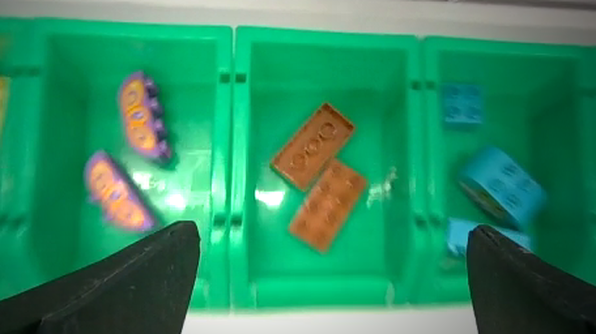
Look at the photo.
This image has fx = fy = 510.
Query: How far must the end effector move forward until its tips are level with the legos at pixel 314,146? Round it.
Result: 0.18 meters
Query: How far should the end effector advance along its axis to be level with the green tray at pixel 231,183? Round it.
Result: 0.11 meters
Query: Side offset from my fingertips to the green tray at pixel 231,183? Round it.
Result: left 0.06 meters
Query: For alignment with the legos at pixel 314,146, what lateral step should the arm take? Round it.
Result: left 0.02 meters
